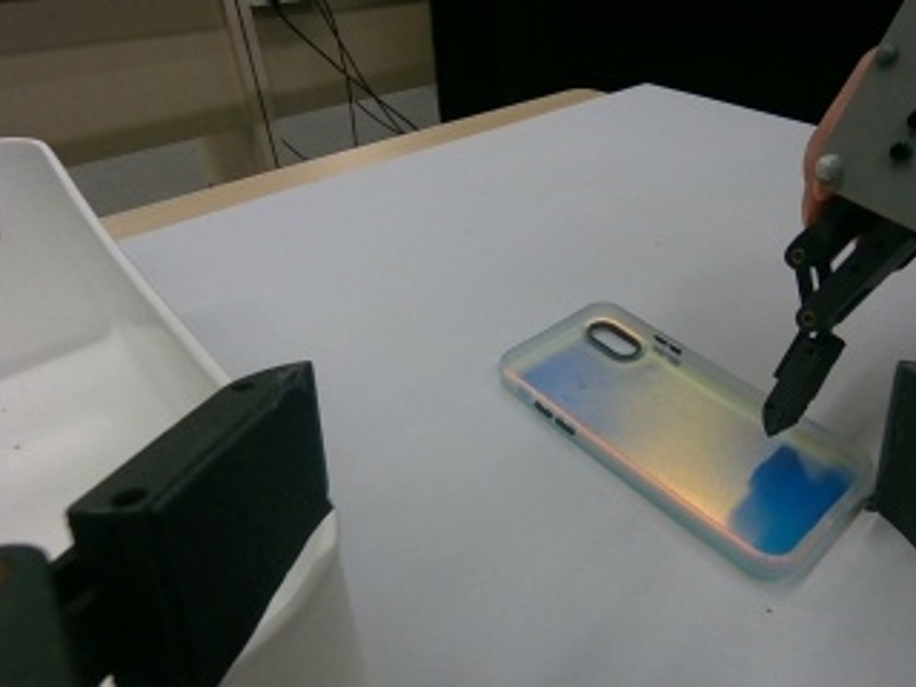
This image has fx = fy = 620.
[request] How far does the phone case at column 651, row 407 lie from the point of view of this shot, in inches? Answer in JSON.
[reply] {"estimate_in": 10.4}
